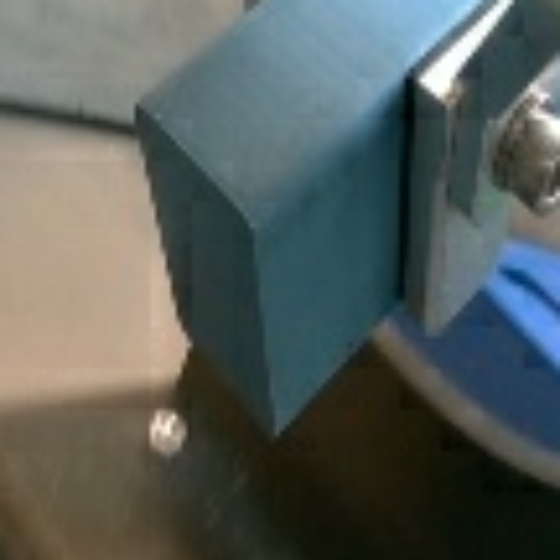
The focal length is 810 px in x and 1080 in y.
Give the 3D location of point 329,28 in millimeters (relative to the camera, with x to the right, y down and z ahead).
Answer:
(8, -28, 122)

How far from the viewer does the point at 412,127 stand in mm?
120

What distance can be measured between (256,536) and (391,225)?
104 millimetres

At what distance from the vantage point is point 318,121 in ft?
0.372

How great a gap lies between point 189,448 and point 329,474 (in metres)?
0.040

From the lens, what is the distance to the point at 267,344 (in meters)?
0.118

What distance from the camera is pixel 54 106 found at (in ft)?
1.174

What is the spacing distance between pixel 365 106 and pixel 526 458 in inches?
3.68

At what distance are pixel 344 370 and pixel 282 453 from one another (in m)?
0.028

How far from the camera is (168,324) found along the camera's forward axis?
28.4cm

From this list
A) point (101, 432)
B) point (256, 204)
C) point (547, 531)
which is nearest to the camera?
point (256, 204)

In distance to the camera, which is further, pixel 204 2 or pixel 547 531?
pixel 204 2

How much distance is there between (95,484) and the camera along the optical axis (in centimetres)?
19.6

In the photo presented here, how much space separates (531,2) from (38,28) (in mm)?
283

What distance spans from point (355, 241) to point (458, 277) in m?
0.021

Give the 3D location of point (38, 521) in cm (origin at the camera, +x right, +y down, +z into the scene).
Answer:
(-5.3, 4.0, 17.9)

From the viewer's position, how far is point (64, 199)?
313 mm

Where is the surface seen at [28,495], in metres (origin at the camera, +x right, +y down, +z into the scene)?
(-0.056, 0.037, 0.184)

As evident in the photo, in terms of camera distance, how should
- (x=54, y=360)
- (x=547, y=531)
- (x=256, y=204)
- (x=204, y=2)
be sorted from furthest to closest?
1. (x=204, y=2)
2. (x=54, y=360)
3. (x=547, y=531)
4. (x=256, y=204)

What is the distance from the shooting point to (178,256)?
0.418 feet

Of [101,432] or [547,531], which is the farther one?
[101,432]

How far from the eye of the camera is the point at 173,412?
0.764 ft

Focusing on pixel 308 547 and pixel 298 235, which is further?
pixel 308 547
